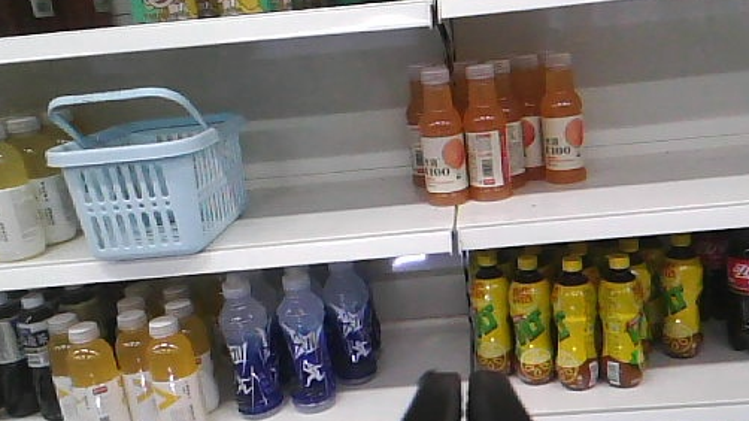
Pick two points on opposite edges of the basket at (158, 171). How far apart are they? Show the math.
Actual size ≈ 25.1 cm
Opposite edges: (67, 181), (242, 163)
Size in pixels = sqrt((242 - 67)^2 + (181 - 163)^2) = 176 px
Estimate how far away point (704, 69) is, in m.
1.25
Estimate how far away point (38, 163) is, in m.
1.06
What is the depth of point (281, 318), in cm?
111.3
